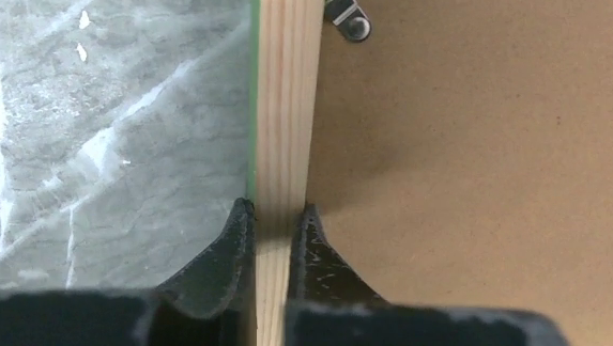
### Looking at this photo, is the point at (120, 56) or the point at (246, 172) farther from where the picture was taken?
The point at (246, 172) is further.

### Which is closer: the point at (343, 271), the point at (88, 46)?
The point at (343, 271) sits closer.

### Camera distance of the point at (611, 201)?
I'd estimate 17.6 centimeters.

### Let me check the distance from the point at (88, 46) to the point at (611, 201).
Looks like 18.8 centimeters.

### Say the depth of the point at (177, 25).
Estimated at 12.1 centimeters.

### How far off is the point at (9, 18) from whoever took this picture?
Looks like 11.2 centimeters.

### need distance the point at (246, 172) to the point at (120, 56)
roughly 5.3 centimeters

